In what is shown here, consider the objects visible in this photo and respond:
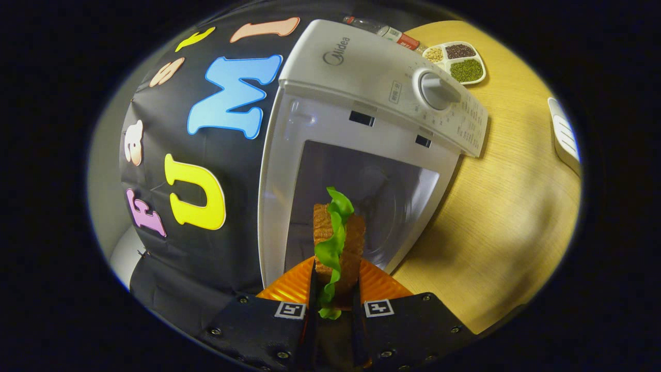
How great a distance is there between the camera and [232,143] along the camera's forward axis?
438 millimetres

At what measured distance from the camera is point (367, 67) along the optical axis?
7.8 centimetres

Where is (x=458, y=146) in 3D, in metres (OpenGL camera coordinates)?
(0.134, 0.051, -0.133)

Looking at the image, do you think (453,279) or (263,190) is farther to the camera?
(453,279)

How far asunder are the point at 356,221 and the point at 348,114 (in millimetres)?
91

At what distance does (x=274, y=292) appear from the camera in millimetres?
75

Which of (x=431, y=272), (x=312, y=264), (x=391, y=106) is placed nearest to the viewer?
(x=391, y=106)

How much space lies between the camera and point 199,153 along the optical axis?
0.42m

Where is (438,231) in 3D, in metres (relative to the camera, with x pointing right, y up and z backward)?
(0.167, -0.076, -0.216)

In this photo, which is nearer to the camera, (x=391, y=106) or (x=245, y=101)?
(x=391, y=106)

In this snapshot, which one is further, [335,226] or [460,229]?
[460,229]

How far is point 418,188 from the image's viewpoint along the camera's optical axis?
21.4cm

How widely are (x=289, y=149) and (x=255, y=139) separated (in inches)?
16.48

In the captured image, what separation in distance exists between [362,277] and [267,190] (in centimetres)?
10.5

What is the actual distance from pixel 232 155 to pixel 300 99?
465mm

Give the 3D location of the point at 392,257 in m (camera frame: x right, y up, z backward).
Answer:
(0.103, -0.134, -0.251)

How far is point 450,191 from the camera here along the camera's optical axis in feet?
0.67

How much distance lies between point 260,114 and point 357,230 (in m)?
0.49

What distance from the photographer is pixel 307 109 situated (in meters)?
0.10

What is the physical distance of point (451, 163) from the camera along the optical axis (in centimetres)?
17.0

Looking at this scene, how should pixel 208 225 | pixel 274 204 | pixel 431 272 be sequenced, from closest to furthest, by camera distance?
1. pixel 274 204
2. pixel 431 272
3. pixel 208 225

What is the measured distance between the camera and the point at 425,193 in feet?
0.67

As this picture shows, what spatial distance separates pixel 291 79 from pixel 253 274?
79.2cm
